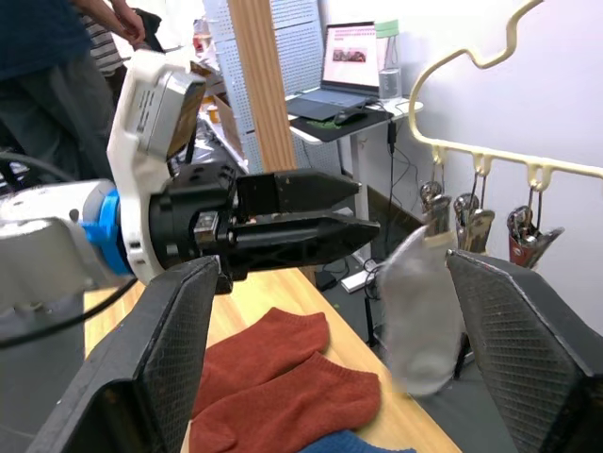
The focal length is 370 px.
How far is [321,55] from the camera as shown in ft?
4.763

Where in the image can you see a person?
(47, 85)

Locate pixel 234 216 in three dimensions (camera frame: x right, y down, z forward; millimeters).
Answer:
(-36, -7, 191)

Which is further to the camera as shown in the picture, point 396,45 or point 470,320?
point 396,45

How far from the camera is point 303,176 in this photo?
0.216 meters

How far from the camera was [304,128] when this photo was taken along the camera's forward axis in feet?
3.442

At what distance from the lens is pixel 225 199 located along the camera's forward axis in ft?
0.584

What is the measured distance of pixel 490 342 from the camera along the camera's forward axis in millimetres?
84

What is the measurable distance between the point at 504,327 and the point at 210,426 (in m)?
0.314

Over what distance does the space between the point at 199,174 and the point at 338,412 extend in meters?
0.241

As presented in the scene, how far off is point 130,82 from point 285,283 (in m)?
0.381

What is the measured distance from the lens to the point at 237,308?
1.563 feet

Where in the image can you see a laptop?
(328, 96)

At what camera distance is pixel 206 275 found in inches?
3.73

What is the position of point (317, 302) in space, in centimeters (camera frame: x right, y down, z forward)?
(1.8, 8.8, 45.1)

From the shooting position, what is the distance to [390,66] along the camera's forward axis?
1049 millimetres

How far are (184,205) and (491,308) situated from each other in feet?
0.461

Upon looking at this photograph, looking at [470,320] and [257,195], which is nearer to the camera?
[470,320]

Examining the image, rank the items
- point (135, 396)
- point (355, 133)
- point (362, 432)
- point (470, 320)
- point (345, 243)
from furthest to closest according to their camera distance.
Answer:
1. point (355, 133)
2. point (362, 432)
3. point (345, 243)
4. point (470, 320)
5. point (135, 396)
